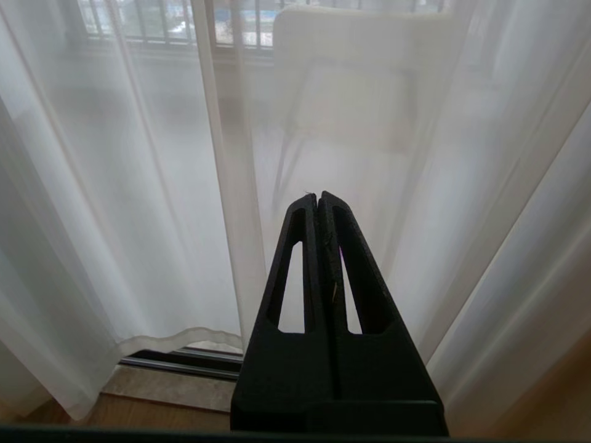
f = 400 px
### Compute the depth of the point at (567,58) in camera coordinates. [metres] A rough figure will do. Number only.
0.44

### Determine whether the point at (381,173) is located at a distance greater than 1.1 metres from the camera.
no

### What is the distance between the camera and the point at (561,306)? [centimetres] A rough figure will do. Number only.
58

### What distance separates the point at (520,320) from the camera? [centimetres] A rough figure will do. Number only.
63

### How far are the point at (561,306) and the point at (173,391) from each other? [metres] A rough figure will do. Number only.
0.98

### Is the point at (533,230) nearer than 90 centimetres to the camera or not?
yes

